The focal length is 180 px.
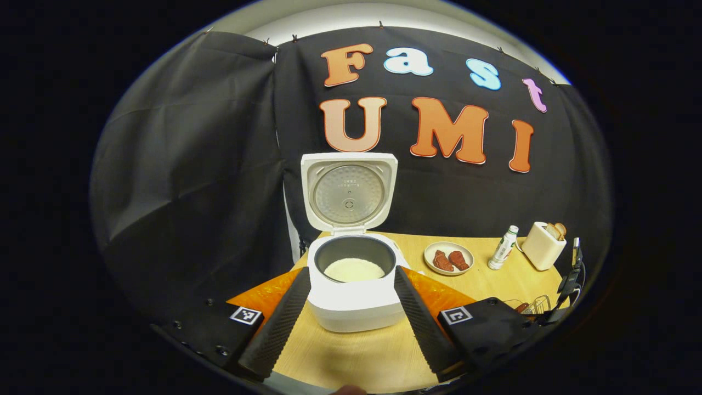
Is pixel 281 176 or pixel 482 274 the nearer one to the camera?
pixel 482 274

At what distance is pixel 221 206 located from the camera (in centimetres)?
60.2

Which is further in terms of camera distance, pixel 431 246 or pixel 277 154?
pixel 277 154

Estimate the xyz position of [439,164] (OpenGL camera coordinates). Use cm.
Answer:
(38.3, 16.1, -66.4)

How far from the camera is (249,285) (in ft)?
2.453

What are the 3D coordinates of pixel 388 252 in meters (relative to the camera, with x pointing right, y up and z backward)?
(0.106, -0.169, -0.456)

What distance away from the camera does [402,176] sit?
74.8cm

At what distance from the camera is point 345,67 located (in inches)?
25.83

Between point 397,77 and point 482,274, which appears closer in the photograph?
point 482,274

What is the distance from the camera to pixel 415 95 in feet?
1.988

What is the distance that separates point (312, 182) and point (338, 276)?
1.004ft

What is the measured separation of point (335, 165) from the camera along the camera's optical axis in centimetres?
42.2

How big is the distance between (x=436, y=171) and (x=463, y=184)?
138mm

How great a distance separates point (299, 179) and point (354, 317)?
0.891 metres

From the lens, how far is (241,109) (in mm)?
614

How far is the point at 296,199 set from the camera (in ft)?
3.450

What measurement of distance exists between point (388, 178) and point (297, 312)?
41.0cm

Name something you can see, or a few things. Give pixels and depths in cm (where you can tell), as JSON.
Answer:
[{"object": "dark inner pot", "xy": [354, 269], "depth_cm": 49.1}, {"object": "tabletop", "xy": [361, 357]}]
